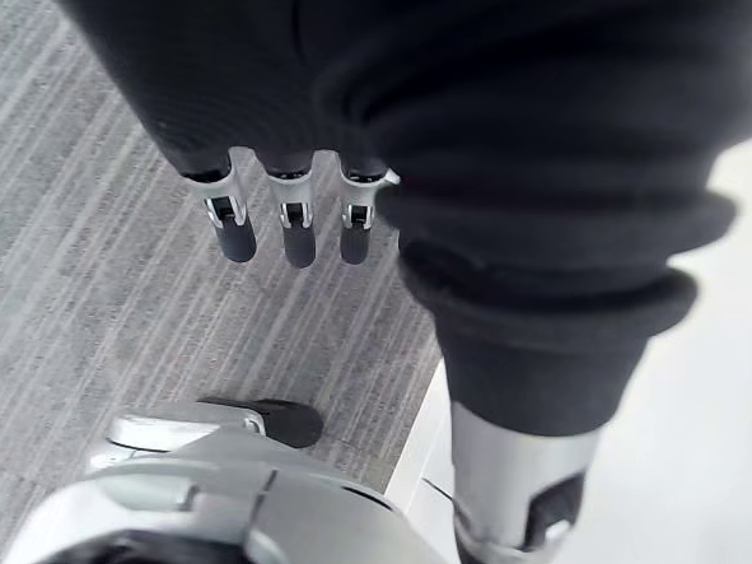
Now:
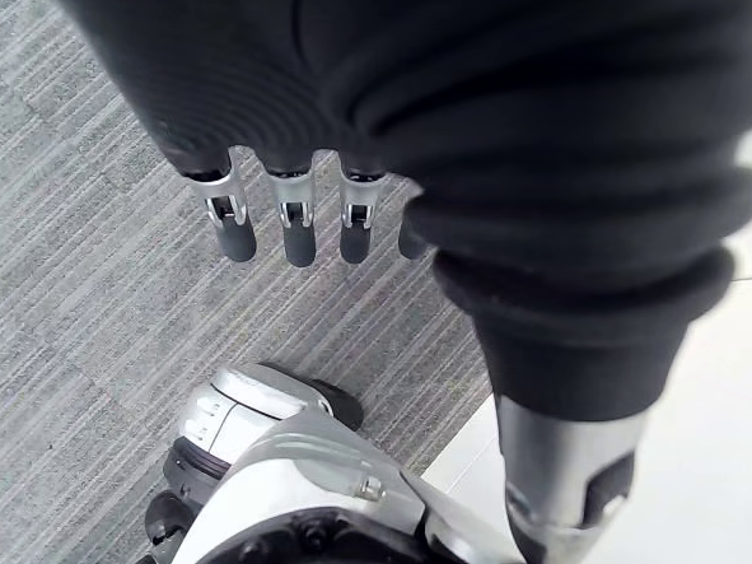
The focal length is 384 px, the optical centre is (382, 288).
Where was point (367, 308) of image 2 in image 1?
[294, 312]
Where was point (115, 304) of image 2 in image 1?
[19, 388]
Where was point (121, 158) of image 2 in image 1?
out of view
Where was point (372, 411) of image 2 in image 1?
[330, 413]
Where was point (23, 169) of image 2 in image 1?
out of view
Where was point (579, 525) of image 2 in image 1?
moved
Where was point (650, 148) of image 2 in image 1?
on the gripper
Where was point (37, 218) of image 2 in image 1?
out of view
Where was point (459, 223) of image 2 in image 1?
on the gripper
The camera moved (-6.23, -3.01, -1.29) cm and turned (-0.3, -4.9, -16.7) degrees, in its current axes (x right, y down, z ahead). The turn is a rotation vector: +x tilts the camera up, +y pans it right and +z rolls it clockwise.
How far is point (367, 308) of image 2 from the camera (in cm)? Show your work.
Match in image 1: (294, 312)
Lens distortion: small
With the camera's turn undone = (294, 312) rotated by (0.3, 4.9, 16.7) degrees = (325, 288)
Disparity in x = 325 − 367 = -42 px
Pixels from centre = 325 − 382 = -57 px
Depth = (focal length × move right − pixels from centre × move ahead) ÷ disparity = (384 × (-6.23) − (-57) × (-1.29)) ÷ (-42) = (-2392.32 − 73.53) ÷ (-42) = -2465.85 ÷ (-42) = 58.7 cm
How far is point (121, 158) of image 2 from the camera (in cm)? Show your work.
Match in image 1: out of view, so can't triangulate
Depth ≈ 54.8 cm
